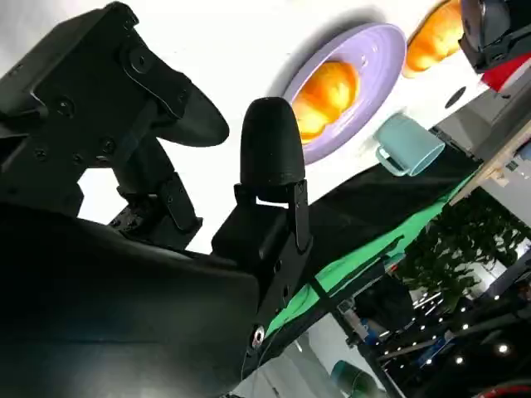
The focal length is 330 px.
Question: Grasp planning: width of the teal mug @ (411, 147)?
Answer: 116 millimetres

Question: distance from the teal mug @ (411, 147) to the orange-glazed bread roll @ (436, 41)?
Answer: 188 millimetres

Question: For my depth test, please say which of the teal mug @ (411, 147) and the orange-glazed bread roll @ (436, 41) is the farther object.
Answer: the teal mug

